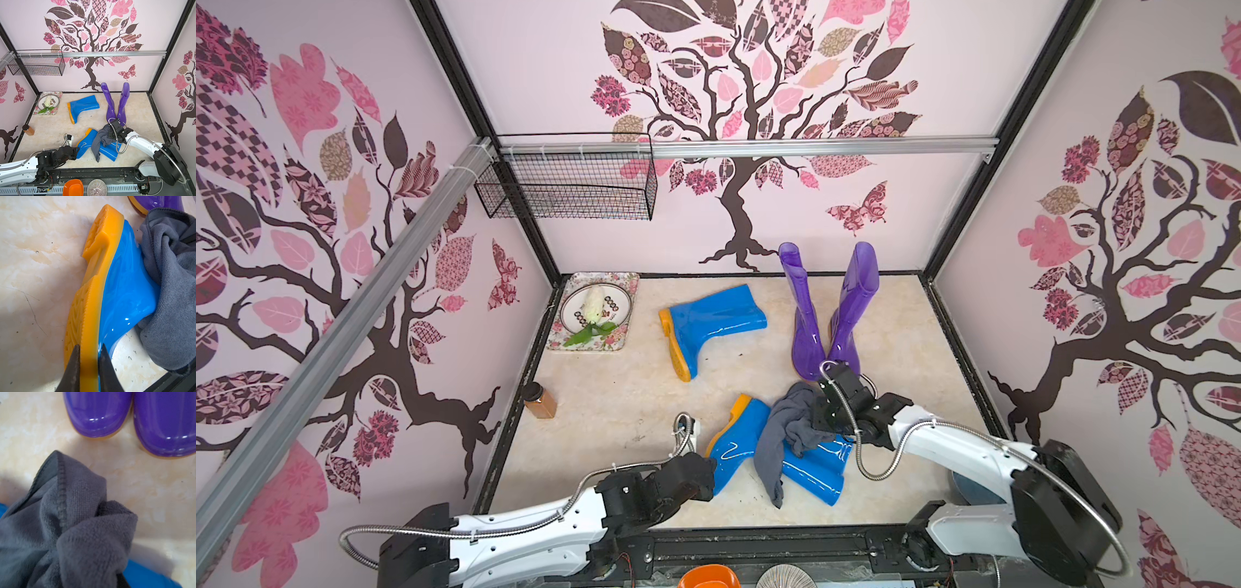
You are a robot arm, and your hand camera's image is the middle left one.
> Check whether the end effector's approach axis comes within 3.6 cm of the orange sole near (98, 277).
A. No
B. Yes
A.
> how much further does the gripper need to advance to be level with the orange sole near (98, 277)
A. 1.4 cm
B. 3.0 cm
B.
